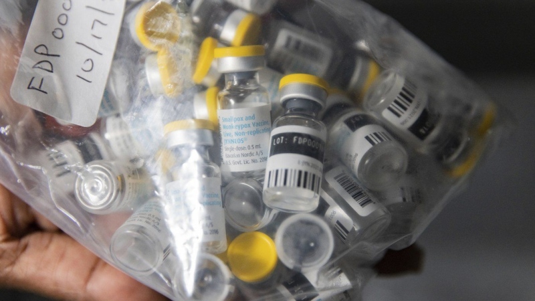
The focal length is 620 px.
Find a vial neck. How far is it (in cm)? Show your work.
Pixel: (302, 107)
Edge pixels: (284, 104), (320, 110)
Size in pixels = √((320 - 284)² + (110 - 104)²) = 36 px
Real size ≈ 1.0 cm
Depth = focal length · real size / size in pixels = 620 · 1.0 / 36 = 17.2 cm
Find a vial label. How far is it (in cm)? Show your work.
Pixel: (295, 158)
Edge pixels: (287, 186), (305, 126)
Size in pixels = √((305 - 287)² + (186 - 126)²) = 63 px
Real size ≈ 1.7 cm
Depth = focal length · real size / size in pixels = 620 · 1.7 / 63 = 16.7 cm
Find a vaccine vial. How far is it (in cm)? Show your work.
Pixel: (297, 147)
Edge pixels: (289, 211), (305, 75)
Size in pixels = √((305 - 289)² + (211 - 75)²) = 137 px
Real size ≈ 3.7 cm
Depth = focal length · real size / size in pixels = 620 · 3.7 / 137 = 16.7 cm
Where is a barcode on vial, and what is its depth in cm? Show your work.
Pixel: (293, 179)
Edge pixels: (267, 176), (320, 182)
Size in pixels = √((320 - 267)² + (182 - 176)²) = 53 px
Real size ≈ 1.4 cm
Depth = focal length · real size / size in pixels = 620 · 1.4 / 53 = 16.4 cm
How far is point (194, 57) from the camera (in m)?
0.188
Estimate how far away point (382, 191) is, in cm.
18.6
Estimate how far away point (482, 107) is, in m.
0.179
